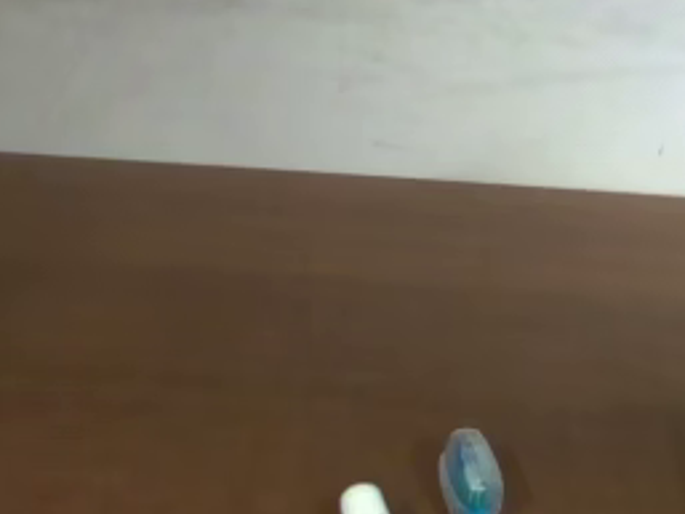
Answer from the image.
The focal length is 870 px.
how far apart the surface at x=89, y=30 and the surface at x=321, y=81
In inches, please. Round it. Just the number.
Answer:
6
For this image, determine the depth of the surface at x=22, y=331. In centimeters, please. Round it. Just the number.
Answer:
45
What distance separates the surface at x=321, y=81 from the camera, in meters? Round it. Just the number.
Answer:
0.61
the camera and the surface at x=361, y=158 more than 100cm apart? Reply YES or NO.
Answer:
NO
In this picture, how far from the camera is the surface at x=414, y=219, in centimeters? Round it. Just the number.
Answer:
57
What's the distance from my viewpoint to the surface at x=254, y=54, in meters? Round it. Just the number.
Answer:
0.60
